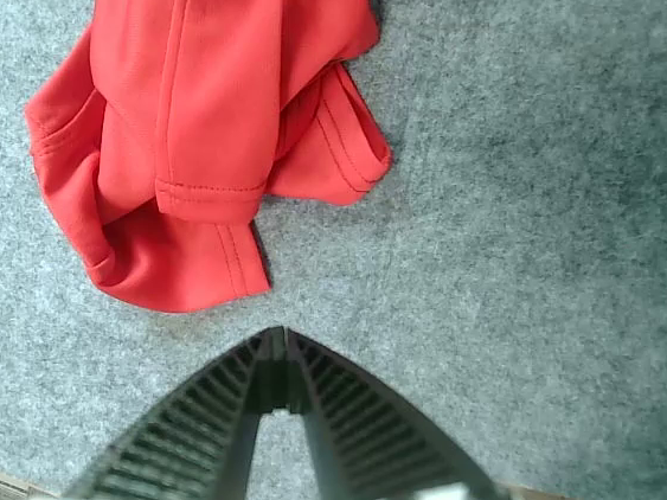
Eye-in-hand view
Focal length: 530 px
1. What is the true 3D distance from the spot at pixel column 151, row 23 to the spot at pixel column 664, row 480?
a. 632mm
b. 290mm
b
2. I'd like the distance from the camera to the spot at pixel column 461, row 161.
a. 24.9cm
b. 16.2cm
a
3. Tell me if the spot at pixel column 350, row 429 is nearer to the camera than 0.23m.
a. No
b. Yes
b
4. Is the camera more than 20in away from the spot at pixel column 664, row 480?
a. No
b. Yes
a
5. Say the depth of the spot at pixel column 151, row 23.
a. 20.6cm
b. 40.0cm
a
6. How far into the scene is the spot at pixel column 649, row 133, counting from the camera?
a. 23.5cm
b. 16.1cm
a
